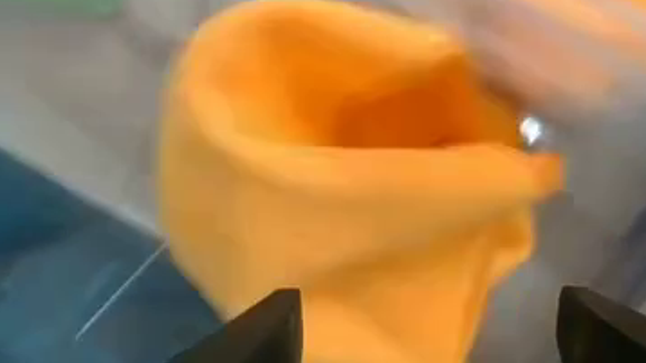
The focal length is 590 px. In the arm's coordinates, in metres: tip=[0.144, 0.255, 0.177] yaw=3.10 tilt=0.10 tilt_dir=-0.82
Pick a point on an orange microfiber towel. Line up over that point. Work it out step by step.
Orange microfiber towel: at (354, 183)
Spot straight below the gripper: (436, 189)
Offset right in the image ≈ -0.028 m
Offset up in the image ≈ 0.003 m
Image right, in the arm's axes = (cos(yaw), sin(yaw)) = (cos(3.10), sin(3.10)) = (-0.999, 0.042)
Image up, in the arm's axes = (-sin(yaw), cos(yaw)) = (-0.042, -0.999)
Move = offset right × image right + offset up × image up = -0.028 × (-0.999, 0.042) + 0.003 × (-0.042, -0.999) = (0.028, -0.004) m
Target = tip + move = (0.144, 0.255) + (0.028, -0.004) = (0.172, 0.251) m
Distance to move = √(0.028² + (-0.004)²) = 0.028 m
Already lined up (within 0.02 m)? 0.028 ≥ 0.02, so no
